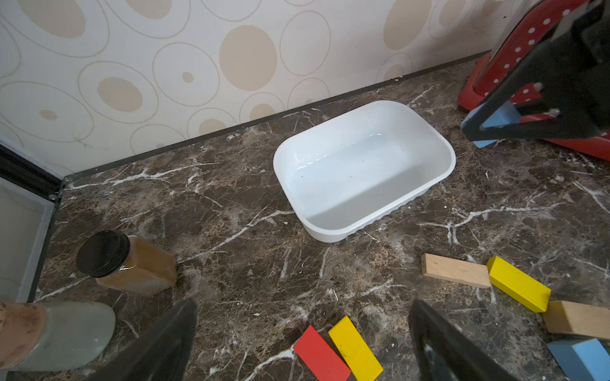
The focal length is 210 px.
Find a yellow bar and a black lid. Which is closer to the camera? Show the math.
Yellow bar: at (356, 353), depth ≈ 23.4 cm
Black lid: at (102, 254), depth ≈ 20.9 cm
Comparison: 20.9 < 23.4
Answer: black lid
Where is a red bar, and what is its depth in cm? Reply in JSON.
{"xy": [327, 367], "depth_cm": 22.9}
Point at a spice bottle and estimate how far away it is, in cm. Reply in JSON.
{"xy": [128, 264], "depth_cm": 22.2}
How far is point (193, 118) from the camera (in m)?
0.434
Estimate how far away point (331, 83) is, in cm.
48.7
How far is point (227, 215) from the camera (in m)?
0.342
